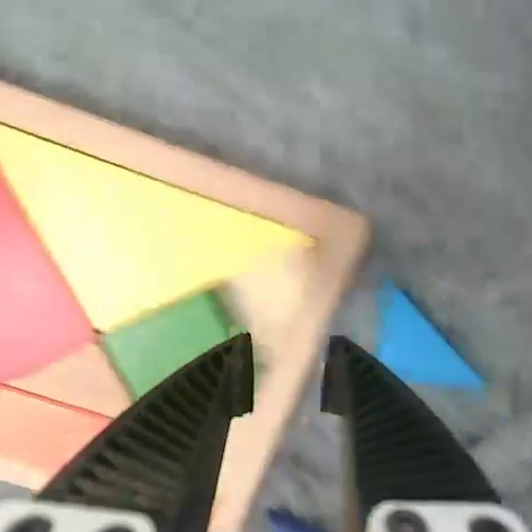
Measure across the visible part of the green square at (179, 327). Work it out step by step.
Physical span ≈ 4.1 cm
Edges: (115, 369), (221, 301)
Span in pixels = √((221 − 115)² + (369 − 301)²) = 126 px
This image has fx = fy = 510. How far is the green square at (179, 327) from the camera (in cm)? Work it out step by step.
Depth = focal length × physical span ÷ span in pixels = 510 × 4.1 ÷ 126 = 16.6 cm
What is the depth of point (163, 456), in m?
0.090
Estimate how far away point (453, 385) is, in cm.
17.2
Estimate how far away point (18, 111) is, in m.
0.146
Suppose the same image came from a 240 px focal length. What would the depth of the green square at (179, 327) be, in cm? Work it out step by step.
Depth = focal length × physical span ÷ span in pixels = 240 × 4.1 ÷ 126 = 7.8 cm
